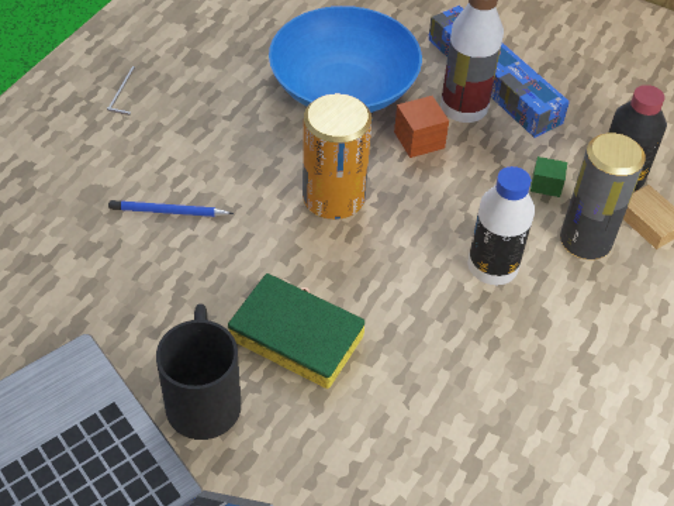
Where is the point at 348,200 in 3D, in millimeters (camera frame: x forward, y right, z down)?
(1057, 11, -53)

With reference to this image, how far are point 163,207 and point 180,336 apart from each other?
213mm

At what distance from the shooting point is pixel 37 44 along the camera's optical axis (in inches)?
85.03

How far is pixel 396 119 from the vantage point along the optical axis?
1.144 meters

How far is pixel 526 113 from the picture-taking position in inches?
45.43

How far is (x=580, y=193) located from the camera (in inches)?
39.41

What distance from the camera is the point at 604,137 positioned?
979 mm

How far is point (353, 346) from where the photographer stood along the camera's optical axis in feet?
3.189

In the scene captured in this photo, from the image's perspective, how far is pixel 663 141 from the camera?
1167 mm

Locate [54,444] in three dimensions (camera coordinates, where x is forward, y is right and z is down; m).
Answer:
(0.897, -0.244, 0.165)

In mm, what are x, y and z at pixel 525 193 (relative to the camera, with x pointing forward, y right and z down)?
(951, 171, -54)

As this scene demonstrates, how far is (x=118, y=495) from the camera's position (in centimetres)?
87.1

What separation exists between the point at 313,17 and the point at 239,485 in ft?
1.889

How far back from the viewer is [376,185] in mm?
1112
